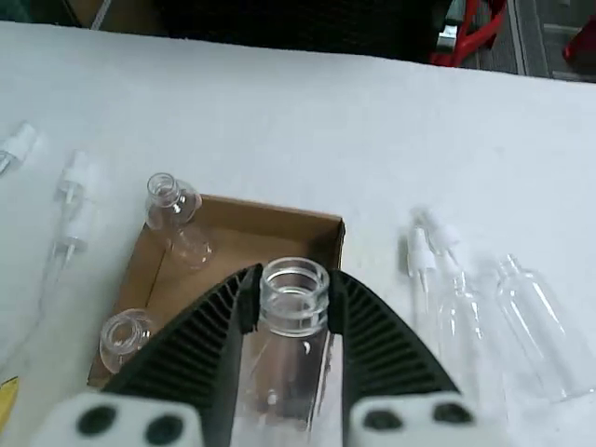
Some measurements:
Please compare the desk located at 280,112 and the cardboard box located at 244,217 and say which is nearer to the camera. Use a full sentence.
Measured from the camera, the closer of the desk located at 280,112 and the cardboard box located at 244,217 is the cardboard box.
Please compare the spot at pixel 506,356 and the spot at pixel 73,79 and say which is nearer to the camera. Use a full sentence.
Measured from the camera, the closer of the spot at pixel 506,356 and the spot at pixel 73,79 is the spot at pixel 506,356.
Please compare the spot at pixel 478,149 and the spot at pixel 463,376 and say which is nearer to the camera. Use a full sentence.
Measured from the camera, the closer of the spot at pixel 478,149 and the spot at pixel 463,376 is the spot at pixel 463,376.
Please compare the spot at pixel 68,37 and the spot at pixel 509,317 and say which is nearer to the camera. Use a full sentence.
Measured from the camera, the closer of the spot at pixel 68,37 and the spot at pixel 509,317 is the spot at pixel 509,317.
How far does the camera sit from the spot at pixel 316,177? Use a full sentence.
From the viewpoint of this photo, the spot at pixel 316,177 is 0.400 m away.
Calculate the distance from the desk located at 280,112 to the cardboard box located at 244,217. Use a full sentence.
In the real scene, the desk located at 280,112 and the cardboard box located at 244,217 are separated by 0.141 m, point to point.
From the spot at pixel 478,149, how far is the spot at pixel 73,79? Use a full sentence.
A straight line from the spot at pixel 478,149 to the spot at pixel 73,79 would be 0.421 m long.
